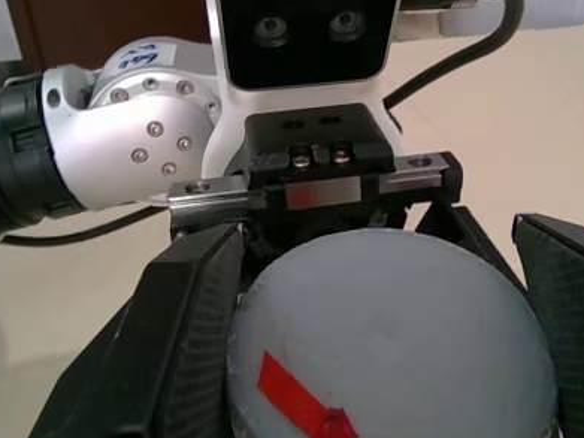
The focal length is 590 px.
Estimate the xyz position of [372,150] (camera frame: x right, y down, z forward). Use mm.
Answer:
(20, -17, 143)

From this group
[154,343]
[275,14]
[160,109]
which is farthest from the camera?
[160,109]

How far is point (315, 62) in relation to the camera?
147 mm

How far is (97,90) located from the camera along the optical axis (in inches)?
8.97

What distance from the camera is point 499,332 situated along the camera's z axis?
8.7cm

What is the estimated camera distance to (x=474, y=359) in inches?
3.30

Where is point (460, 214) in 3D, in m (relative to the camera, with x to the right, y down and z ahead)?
(0.042, -0.001, 0.143)

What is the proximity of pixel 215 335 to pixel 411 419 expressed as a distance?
0.03 m

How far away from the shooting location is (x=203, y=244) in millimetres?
87

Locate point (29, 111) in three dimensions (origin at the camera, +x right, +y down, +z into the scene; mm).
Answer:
(-96, -40, 222)

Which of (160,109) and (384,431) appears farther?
(160,109)

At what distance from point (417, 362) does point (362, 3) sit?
0.09 meters

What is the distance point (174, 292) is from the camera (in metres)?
0.07

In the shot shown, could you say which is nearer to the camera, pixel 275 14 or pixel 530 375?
pixel 530 375

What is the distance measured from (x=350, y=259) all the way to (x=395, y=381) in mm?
25

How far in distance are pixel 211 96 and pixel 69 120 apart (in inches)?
2.04

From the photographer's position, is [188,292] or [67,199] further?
[67,199]

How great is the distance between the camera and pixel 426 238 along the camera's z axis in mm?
105

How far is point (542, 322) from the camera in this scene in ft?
0.30

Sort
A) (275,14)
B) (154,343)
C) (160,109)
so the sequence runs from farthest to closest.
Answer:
(160,109)
(275,14)
(154,343)

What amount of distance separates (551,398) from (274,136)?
93mm

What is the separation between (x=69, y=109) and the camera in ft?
0.72
